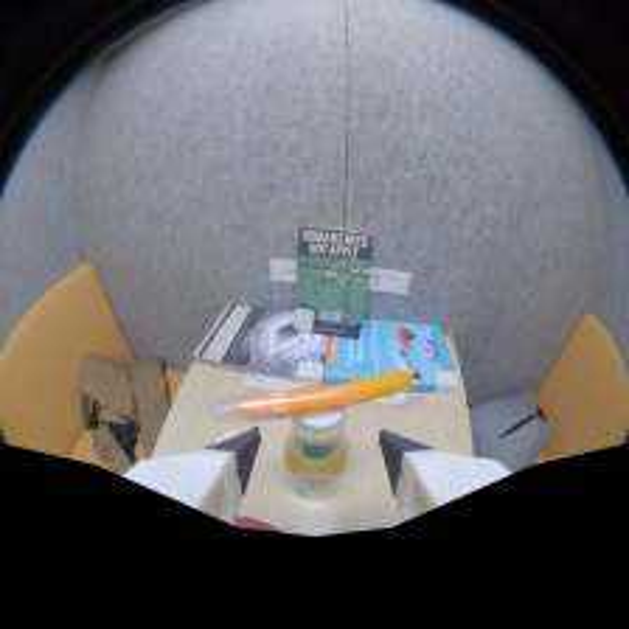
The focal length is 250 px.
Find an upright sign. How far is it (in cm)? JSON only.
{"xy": [335, 279], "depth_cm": 47.0}
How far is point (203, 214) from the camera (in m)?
0.467
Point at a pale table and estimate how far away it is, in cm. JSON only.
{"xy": [439, 414], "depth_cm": 37.0}
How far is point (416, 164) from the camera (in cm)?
35.3
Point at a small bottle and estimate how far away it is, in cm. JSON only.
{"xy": [318, 456], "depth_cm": 17.9}
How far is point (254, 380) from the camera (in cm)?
43.2
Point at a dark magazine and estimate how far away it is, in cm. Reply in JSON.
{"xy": [259, 338], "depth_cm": 49.6}
